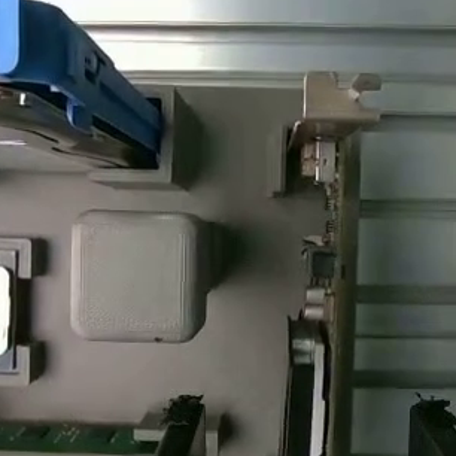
Operator: If the plain rounded grey block located at (140, 276) is dragged toward the green memory stick located at (45, 434), which side of the plain rounded grey block located at (140, 276) leads, right or left?
Robot: left
Operator: If this photo were rotated a quarter turn anticlockwise, which part would the plain rounded grey block located at (140, 276) end up in, top or bottom?
Robot: bottom
Operator: In pixel coordinates where y counts downward from the top row, which of the green memory stick located at (45, 434) or the plain rounded grey block located at (140, 276) has the larger y value?
Robot: the green memory stick
Operator: Suppose the green memory stick located at (45, 434) and the gpu located at (324, 264) swapped positions. From the camera's view, which side of the green memory stick located at (45, 434) would the gpu located at (324, 264) sit on, left or right?
Robot: left
